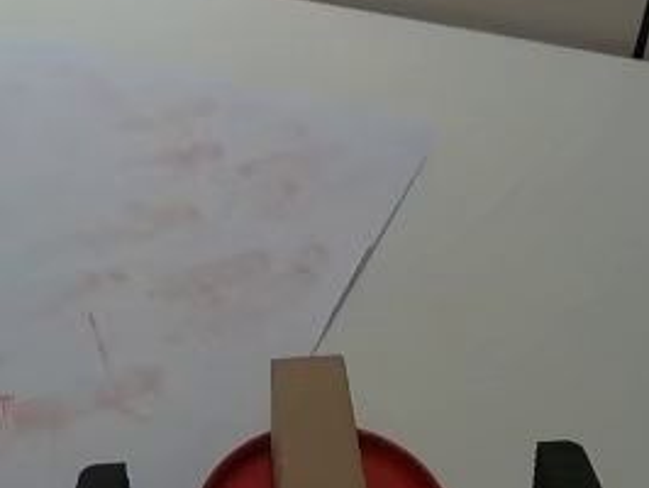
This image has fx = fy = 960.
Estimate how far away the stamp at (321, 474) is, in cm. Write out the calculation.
Physical size ≈ 2.0 cm
Edges: (273, 478), (363, 471)
Apparent size = √((363 − 273)² + (478 − 471)²) = 90 px
Distance from the camera = focal length × physical size ÷ apparent size = 960 × 2.0 ÷ 90 = 21.3 cm
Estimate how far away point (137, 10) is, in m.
0.454
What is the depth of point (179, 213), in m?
0.339
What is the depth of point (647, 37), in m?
0.437
